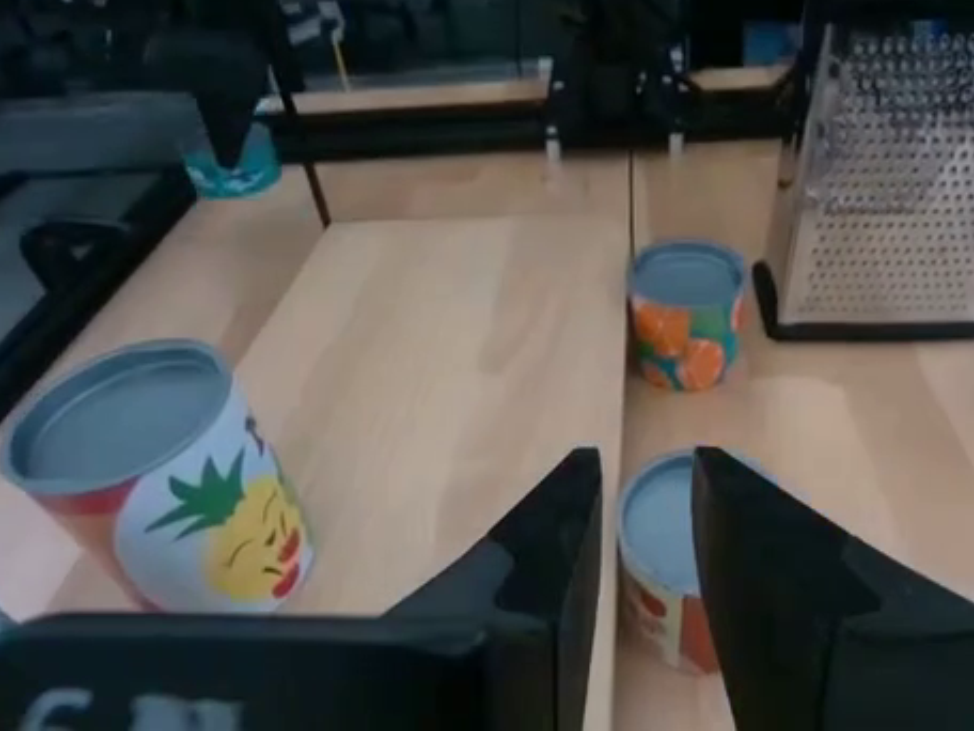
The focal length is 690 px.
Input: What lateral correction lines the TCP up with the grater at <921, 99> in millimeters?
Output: 151 mm to the right
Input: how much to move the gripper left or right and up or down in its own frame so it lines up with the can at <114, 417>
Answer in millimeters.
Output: 159 mm to the left / 38 mm down
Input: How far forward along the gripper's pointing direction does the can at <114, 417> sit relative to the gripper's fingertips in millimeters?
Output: around 102 mm
